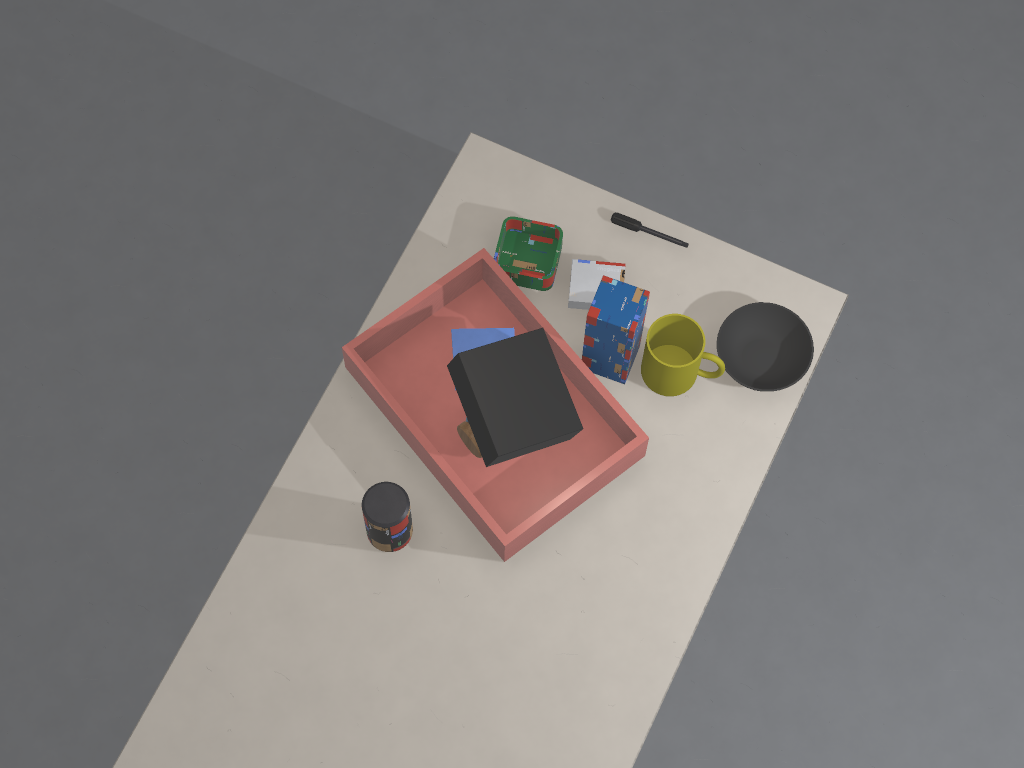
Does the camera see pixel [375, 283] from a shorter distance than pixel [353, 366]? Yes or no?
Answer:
no
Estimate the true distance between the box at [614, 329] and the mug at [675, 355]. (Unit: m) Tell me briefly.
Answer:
Just about 0.20 m.
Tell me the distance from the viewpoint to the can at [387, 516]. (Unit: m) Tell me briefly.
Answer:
Approximately 2.57 m.
